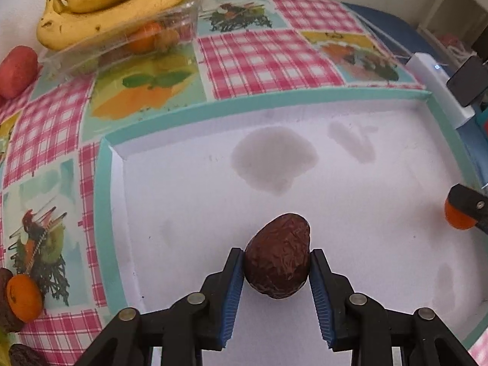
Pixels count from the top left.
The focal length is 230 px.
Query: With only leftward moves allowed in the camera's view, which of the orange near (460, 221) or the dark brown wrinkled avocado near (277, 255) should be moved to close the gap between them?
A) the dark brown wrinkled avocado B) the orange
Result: B
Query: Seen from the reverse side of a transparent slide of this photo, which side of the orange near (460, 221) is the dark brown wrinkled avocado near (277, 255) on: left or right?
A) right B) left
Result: A
